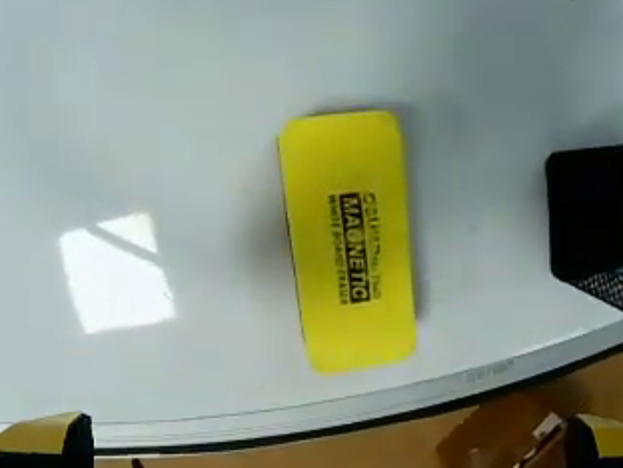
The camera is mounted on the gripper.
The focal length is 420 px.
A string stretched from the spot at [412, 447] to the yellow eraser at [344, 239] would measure 1187 mm.
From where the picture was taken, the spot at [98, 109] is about 176 mm away.
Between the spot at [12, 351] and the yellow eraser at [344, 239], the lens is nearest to the yellow eraser at [344, 239].
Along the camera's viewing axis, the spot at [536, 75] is 187 mm out.
